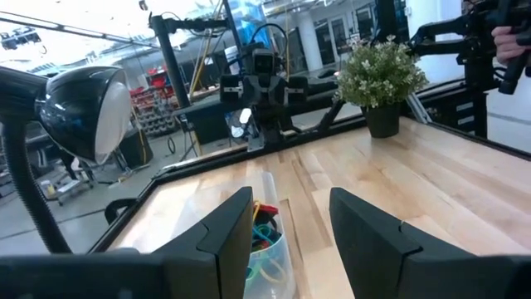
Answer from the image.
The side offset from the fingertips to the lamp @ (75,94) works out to 22 cm left.
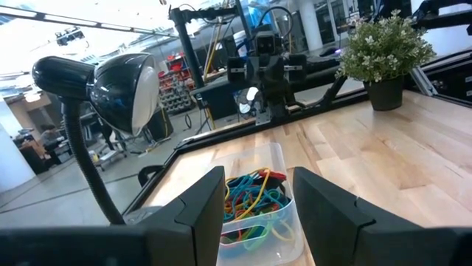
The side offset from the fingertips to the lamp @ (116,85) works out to 17 cm left.
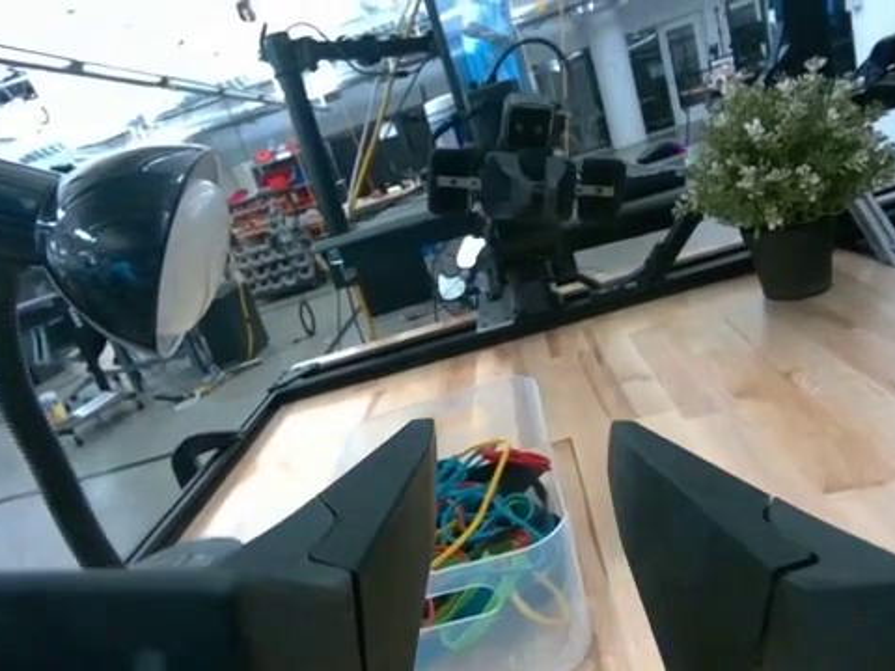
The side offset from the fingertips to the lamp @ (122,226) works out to 19 cm left.
